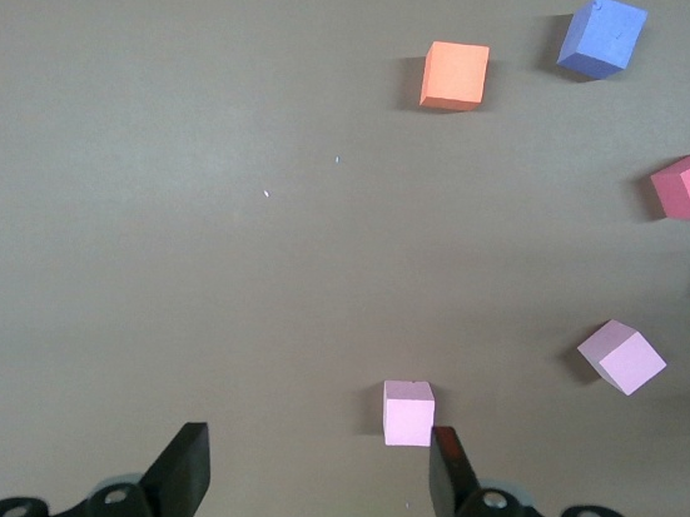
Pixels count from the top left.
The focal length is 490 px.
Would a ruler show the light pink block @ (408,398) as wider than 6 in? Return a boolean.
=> false
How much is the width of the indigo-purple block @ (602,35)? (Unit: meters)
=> 0.074 m
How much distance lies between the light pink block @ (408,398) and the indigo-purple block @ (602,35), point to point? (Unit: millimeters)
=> 471 mm
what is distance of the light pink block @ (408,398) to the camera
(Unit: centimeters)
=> 60.8 cm
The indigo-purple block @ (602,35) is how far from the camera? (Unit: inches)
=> 20.7 in
